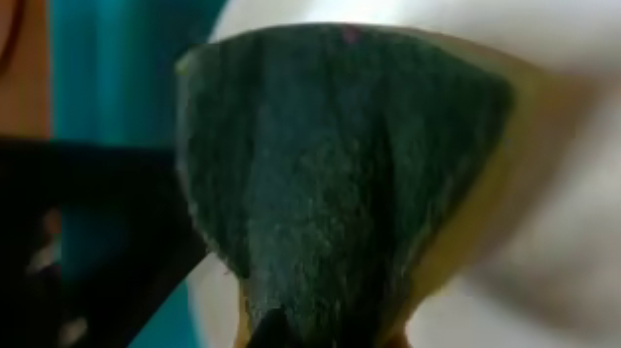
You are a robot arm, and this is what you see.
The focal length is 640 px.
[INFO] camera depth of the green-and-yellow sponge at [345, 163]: 0.09 m.
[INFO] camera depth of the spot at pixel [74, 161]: 0.16 m.
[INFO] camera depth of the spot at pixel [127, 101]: 0.23 m.
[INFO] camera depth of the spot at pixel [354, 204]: 0.09 m.
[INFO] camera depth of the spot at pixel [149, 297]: 0.17 m.
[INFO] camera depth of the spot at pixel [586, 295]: 0.13 m.
